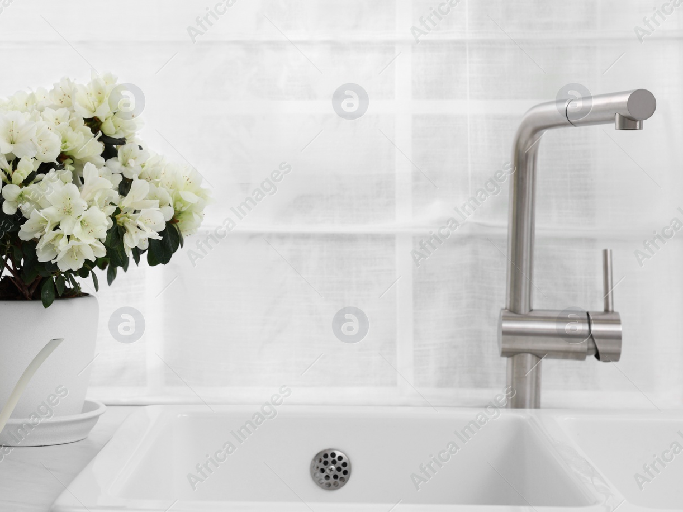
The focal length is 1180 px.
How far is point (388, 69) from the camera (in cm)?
136.4
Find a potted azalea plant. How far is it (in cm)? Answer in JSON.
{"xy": [20, 222], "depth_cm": 112.8}
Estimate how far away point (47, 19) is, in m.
1.389
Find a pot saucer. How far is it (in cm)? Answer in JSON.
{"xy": [42, 427], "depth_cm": 115.8}
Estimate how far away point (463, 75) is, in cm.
135.9
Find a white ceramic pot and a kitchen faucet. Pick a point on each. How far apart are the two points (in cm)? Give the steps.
White ceramic pot: at (15, 349), depth ≈ 116.7 cm
Kitchen faucet: at (570, 322), depth ≈ 123.4 cm
Difference across the image ≈ 56.9 cm
Depth difference = 123.4 − 116.7 = 6.7 cm
Distance = √(difference across the image² + depth difference²) = √(56.9² + 6.7²) = 57.3 cm
